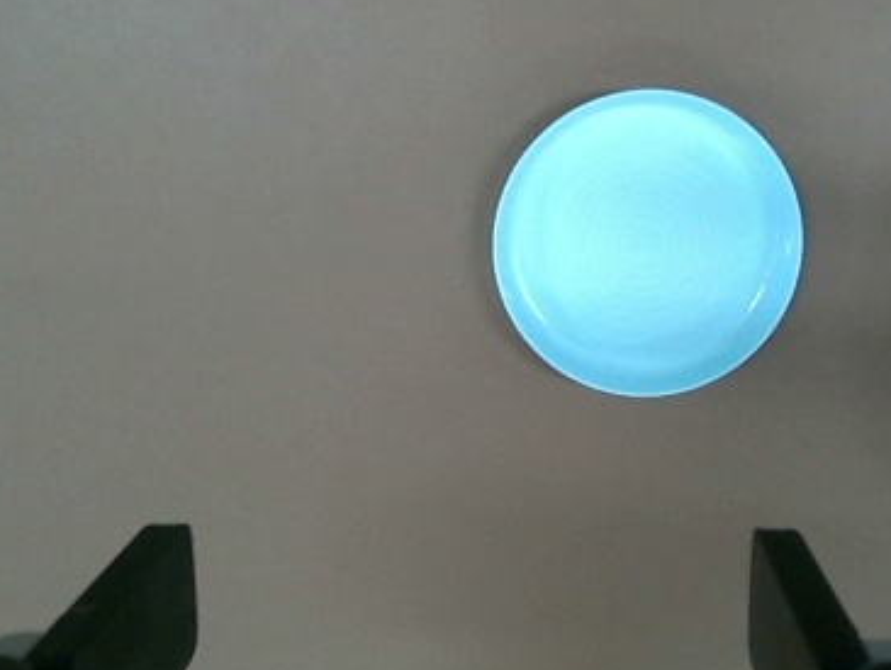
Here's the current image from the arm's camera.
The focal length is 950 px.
Input: I'd like the distance from the camera to the blue plate at pixel (x=651, y=227).
1) 849 mm
2) 578 mm
Output: 2
Input: How wide should I open the fingers to get around the blue plate at pixel (x=651, y=227)?
1) 85 mm
2) 185 mm
Output: 2
